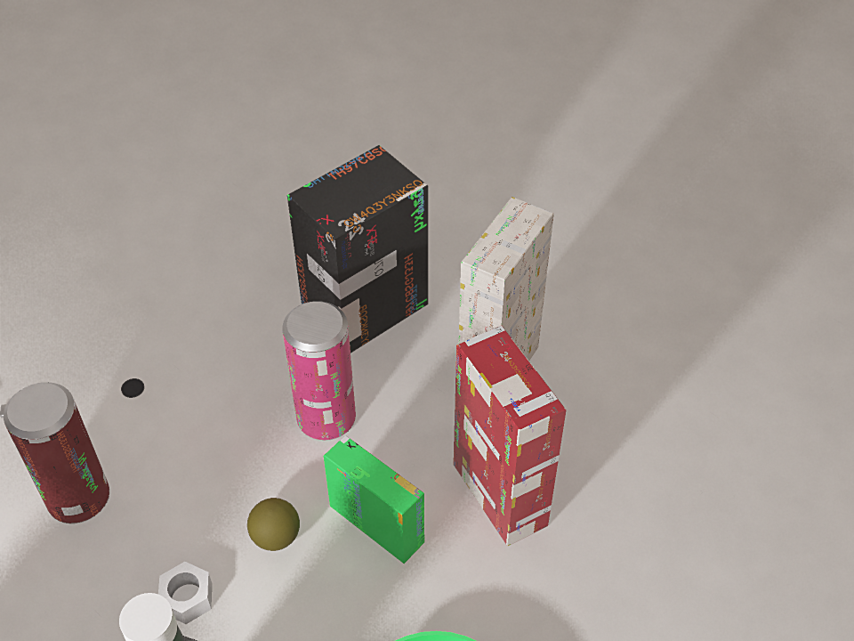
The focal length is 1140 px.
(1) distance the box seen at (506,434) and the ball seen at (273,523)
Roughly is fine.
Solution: 0.2 m
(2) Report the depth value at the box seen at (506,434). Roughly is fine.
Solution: 0.8 m
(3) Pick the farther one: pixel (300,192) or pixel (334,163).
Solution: Pixel (334,163)
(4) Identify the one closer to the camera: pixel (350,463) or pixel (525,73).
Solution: Pixel (350,463)
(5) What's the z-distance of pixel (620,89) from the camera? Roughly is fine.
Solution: 1.3 m
